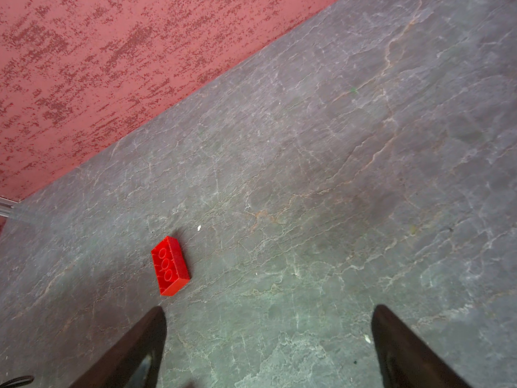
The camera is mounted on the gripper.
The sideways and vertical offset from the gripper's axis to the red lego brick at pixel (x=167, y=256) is 13.4cm to the left and 13.4cm down.
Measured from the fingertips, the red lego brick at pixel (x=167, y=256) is 26.2cm away.
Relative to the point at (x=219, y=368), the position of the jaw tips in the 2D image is higher.
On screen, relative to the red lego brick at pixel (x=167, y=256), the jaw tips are lower.
